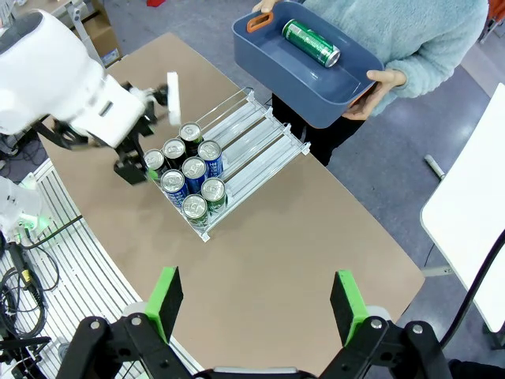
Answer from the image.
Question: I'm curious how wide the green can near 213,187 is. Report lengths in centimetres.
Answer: roughly 4.9 centimeters

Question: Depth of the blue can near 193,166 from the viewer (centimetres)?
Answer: roughly 59.9 centimeters

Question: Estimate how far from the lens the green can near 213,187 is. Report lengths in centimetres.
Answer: roughly 58.9 centimeters

